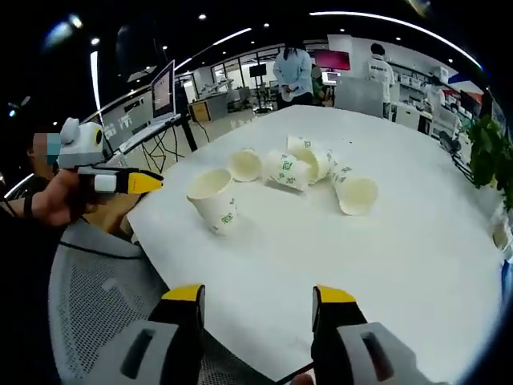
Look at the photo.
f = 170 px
Sanity check: how long is the cup at (214, 206) really?
10.1 cm
For my lab report, what is the width of the cup at (214, 206)?
5.7 cm
Camera distance of the cup at (214, 206)?
22.3 cm
